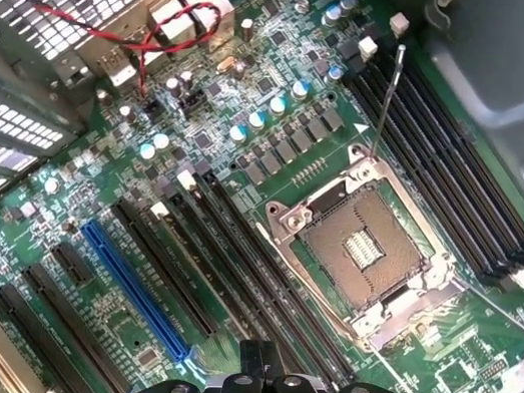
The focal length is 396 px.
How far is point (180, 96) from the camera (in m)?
0.22
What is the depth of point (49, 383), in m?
0.23
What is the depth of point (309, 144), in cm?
21.3
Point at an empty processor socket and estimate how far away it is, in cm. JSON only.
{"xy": [362, 247], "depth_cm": 22.1}
